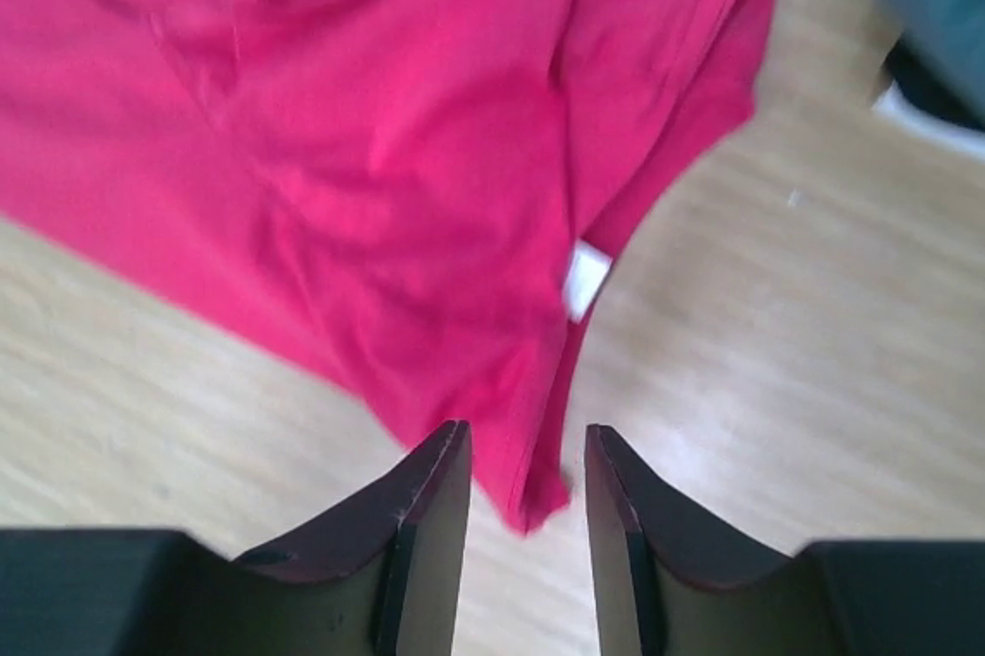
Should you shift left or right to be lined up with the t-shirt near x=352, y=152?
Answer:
Easy: left.
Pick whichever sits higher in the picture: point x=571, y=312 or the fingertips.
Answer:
In the picture, point x=571, y=312 appears higher than the fingertips.
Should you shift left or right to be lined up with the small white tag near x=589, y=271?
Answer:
Easy: right.
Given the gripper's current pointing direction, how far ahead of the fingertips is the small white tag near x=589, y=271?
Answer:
The small white tag near x=589, y=271: 12.1 cm.
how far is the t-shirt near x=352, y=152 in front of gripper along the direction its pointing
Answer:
Around 16.1 cm to go.
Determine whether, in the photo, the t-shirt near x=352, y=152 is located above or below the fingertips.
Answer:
In the photo, the t-shirt near x=352, y=152 is above the fingertips.
